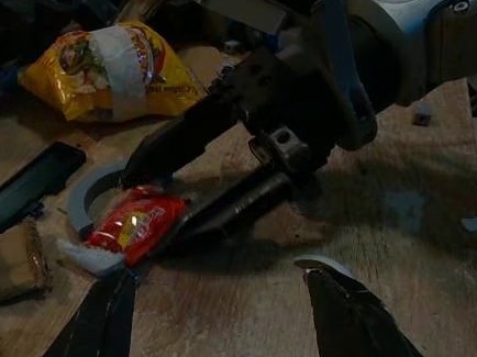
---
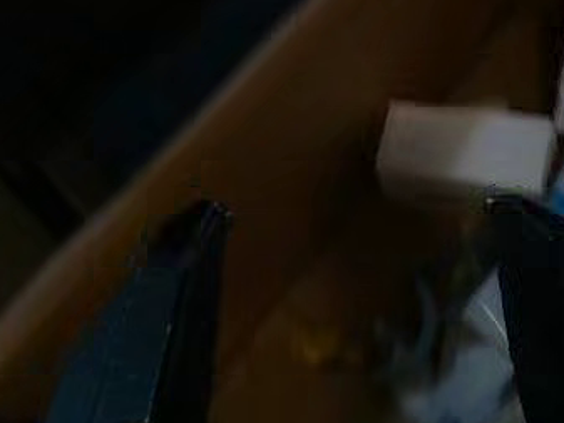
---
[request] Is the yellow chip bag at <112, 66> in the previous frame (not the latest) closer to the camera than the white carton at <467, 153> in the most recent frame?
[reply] yes
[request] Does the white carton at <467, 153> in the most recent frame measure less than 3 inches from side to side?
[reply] yes
